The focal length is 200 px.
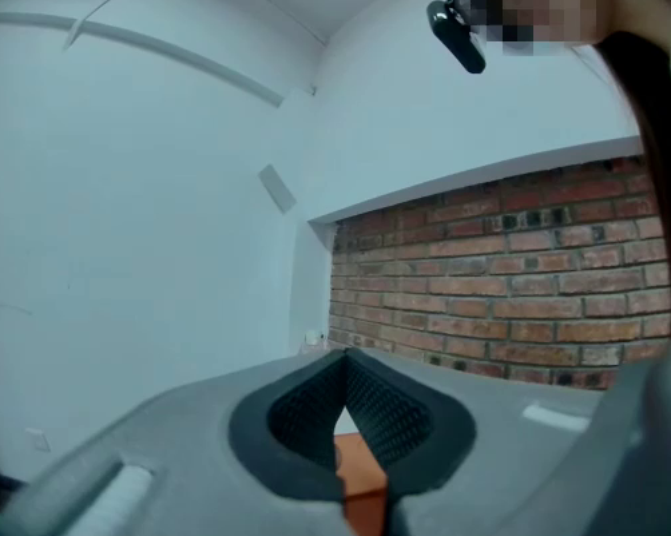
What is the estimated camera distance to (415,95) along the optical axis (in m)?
0.530

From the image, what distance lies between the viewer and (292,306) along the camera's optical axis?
2.744 ft

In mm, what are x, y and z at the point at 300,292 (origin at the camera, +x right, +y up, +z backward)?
(-153, -105, -867)

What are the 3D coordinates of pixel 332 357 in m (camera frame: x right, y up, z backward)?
(-0.002, -0.046, -0.101)

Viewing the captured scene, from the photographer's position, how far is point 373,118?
662 mm

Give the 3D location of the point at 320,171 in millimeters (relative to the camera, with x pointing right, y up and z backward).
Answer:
(-74, 445, -873)

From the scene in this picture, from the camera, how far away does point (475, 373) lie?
18.32 inches

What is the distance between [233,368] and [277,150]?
3.192 ft

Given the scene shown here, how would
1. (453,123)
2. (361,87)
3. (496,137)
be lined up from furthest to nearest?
1. (361,87)
2. (453,123)
3. (496,137)

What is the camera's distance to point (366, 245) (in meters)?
0.826

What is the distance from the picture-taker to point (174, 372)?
609mm

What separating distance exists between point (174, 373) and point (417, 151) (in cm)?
113.7

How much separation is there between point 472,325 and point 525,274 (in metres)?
0.201

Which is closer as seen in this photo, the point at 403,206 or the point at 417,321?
the point at 417,321

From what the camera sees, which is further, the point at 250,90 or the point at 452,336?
the point at 250,90

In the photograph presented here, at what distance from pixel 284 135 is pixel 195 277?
0.754 meters

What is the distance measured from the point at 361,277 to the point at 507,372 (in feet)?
1.956

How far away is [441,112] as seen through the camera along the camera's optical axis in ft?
1.510

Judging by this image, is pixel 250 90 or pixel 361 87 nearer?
pixel 361 87

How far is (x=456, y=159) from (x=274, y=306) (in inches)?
34.82

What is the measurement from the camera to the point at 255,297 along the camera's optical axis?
85.1 cm

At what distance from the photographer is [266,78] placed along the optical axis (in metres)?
0.836

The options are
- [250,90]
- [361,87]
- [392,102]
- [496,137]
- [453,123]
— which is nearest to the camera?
[496,137]
